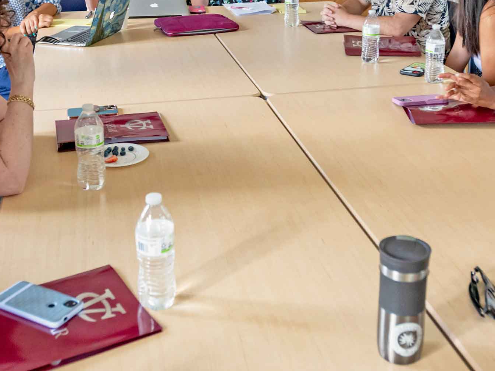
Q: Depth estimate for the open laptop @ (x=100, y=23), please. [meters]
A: approx. 3.843m
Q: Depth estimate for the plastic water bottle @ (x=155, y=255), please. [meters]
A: approx. 1.979m
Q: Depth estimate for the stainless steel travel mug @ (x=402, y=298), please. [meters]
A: approx. 1.792m
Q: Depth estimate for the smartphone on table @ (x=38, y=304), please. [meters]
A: approx. 1.959m
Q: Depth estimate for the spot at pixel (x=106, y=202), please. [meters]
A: approx. 2.380m
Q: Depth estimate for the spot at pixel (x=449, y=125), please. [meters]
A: approx. 2.905m
